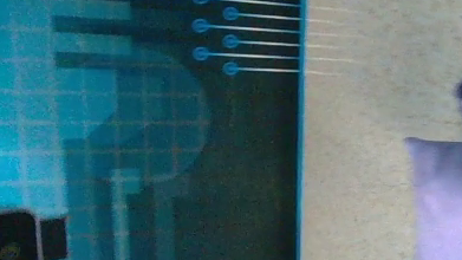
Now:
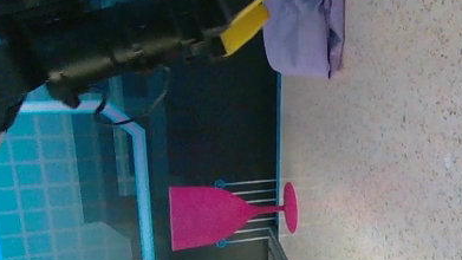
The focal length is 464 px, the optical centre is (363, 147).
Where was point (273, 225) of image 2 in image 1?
out of view
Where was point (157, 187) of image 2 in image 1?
out of view
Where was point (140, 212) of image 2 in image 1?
out of view
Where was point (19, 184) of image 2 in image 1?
out of view
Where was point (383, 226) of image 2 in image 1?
out of view
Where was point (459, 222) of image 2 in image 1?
out of view
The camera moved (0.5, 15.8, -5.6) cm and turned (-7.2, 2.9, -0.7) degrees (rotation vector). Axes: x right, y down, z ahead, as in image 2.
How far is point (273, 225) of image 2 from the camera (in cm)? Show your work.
Same point in image 1: out of view, so can't triangulate
Depth by eye ≈ 83.1 cm
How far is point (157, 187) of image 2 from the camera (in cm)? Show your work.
Same point in image 1: out of view, so can't triangulate
Depth by eye ≈ 73.7 cm
